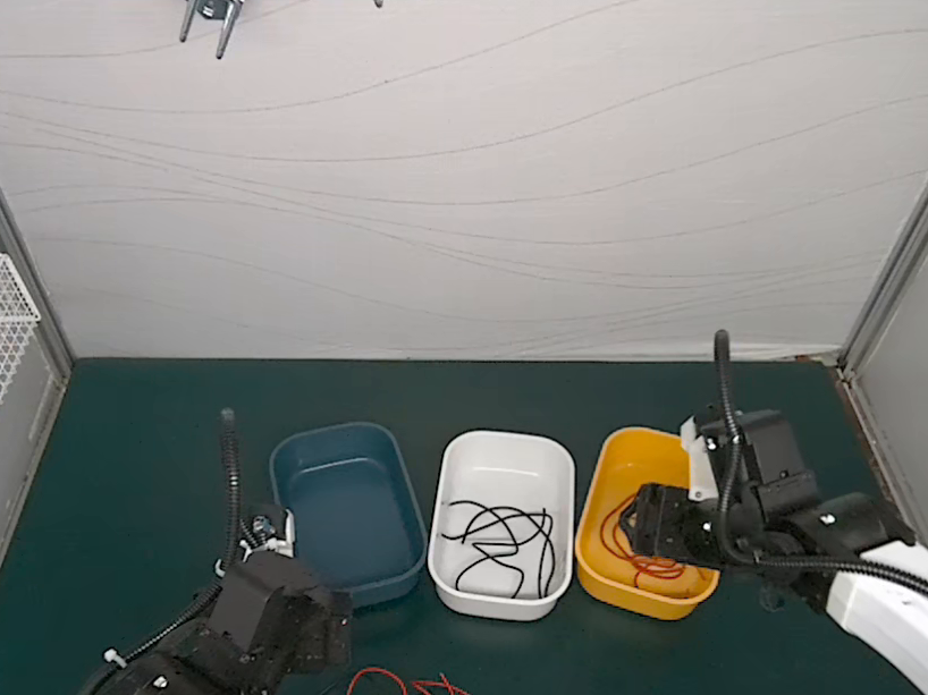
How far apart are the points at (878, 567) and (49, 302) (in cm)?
107.1
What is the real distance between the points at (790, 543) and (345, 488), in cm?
61.4
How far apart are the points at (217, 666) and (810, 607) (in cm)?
42.0
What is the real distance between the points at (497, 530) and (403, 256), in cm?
39.0
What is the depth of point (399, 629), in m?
0.97
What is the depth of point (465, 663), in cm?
94.2
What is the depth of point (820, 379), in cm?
124.7
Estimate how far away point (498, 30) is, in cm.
89.0
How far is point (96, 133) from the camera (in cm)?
98.2
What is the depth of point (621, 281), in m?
1.19
